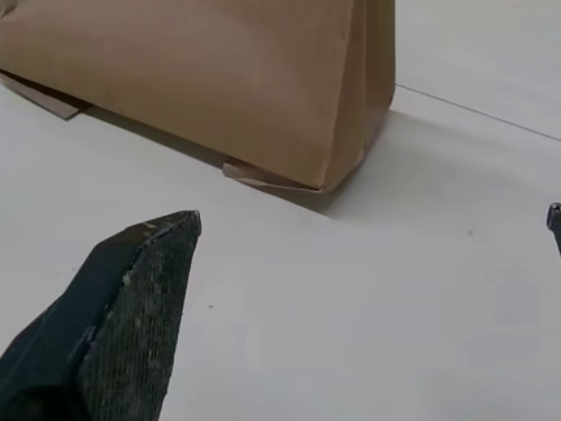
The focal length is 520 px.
(1) Looking at this photo, would you say point (506, 130) is nearer to the camera than point (243, 13)? Write 1 for yes and 0 for no.
Solution: 0
(2) which is deeper point (164, 69) or point (83, 319)
Solution: point (164, 69)
(3) Between point (553, 139) and point (83, 319), how far is it, in centimeters?
Solution: 30.3 centimeters
(4) I want to know how far point (366, 161) is from the camera. [centimeters]
Solution: 26.1 centimeters
(5) How far off is point (553, 139) from whoever took this picture, in centimeters?
Solution: 29.6 centimeters
